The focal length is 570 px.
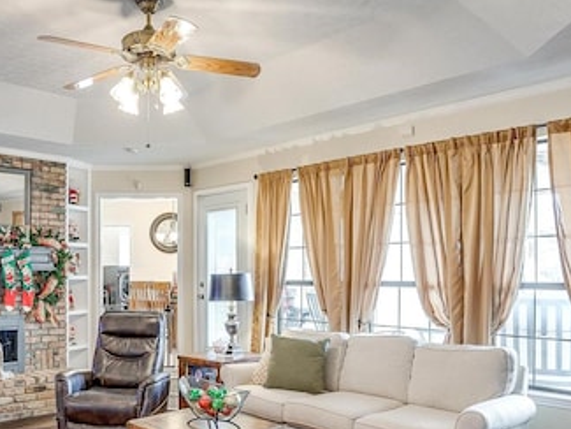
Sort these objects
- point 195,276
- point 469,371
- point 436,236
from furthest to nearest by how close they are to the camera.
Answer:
point 195,276 → point 436,236 → point 469,371

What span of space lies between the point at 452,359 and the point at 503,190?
1.31 metres

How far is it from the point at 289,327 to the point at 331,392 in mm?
1478

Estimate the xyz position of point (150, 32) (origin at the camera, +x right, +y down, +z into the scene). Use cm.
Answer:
(-74, -97, 312)

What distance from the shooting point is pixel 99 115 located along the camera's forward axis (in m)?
5.41

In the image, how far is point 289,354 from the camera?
438 cm

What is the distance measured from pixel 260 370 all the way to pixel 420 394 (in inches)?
49.8

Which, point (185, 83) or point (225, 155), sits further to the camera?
point (225, 155)

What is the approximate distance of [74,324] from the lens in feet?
21.1

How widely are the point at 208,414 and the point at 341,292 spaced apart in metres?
2.26

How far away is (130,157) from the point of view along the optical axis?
6.35 meters

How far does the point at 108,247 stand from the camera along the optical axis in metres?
9.18

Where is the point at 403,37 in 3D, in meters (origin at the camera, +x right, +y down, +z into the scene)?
(0.76, -1.16, 4.08)

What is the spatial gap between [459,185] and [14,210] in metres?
4.32

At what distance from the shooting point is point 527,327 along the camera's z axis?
4.36 meters

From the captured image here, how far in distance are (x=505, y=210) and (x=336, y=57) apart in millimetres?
1653

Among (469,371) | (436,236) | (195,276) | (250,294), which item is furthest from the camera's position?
(195,276)

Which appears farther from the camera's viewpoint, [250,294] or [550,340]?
[250,294]

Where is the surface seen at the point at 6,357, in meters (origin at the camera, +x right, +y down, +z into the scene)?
(-2.90, 1.48, 5.46)

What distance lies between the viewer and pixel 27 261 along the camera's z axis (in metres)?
5.57

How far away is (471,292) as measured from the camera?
4400 millimetres

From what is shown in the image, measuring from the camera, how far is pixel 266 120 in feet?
16.9
